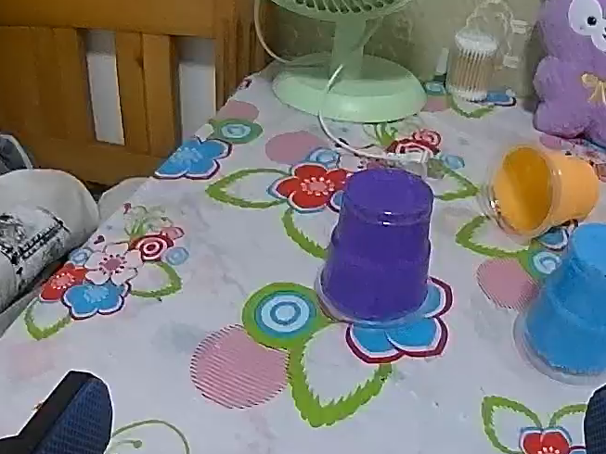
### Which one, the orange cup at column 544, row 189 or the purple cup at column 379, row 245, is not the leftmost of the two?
the orange cup

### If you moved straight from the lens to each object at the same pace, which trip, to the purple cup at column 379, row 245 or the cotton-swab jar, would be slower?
the cotton-swab jar

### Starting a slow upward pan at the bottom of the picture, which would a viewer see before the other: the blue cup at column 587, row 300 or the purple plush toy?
the blue cup

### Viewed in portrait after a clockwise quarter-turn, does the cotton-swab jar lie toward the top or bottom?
bottom

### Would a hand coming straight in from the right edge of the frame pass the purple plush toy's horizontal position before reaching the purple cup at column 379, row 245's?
yes

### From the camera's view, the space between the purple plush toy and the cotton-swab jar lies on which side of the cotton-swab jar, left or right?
right

